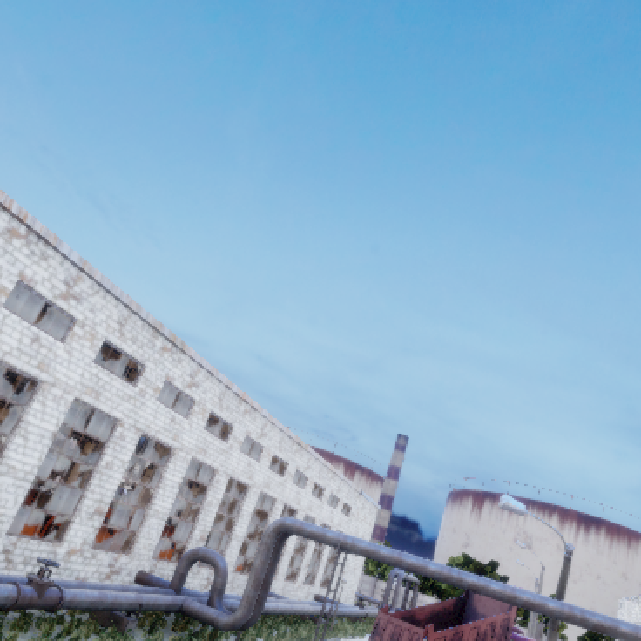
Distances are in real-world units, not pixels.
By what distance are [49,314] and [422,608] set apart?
79.1 feet

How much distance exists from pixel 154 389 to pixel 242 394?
7.45 metres

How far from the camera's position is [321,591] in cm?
5032

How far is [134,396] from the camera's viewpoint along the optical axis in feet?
80.3

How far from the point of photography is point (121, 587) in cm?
2037

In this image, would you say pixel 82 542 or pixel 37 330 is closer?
pixel 37 330

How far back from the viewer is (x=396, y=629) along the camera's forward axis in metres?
25.0

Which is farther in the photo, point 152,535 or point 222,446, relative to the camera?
point 222,446

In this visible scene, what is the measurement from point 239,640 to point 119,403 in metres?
11.4

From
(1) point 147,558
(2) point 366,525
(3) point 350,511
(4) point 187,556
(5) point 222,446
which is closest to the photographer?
(4) point 187,556

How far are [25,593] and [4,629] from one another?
159cm

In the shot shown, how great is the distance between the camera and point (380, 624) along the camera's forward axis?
25781mm

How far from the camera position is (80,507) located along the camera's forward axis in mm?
22581

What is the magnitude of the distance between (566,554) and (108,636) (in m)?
15.0

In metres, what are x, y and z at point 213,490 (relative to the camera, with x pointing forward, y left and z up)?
(31.33, 5.93, -9.56)

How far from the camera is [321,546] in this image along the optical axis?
50.3 meters

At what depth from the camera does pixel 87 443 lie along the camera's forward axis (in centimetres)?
4677

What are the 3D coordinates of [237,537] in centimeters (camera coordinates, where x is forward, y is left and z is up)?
(3466, 506, -1352)

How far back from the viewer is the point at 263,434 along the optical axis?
1411 inches

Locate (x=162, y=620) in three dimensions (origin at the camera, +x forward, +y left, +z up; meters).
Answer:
(22.36, 6.24, -12.02)

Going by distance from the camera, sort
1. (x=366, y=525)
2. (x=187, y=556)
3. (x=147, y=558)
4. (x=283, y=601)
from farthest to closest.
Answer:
(x=366, y=525)
(x=283, y=601)
(x=147, y=558)
(x=187, y=556)

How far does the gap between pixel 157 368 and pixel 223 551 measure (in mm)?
14360
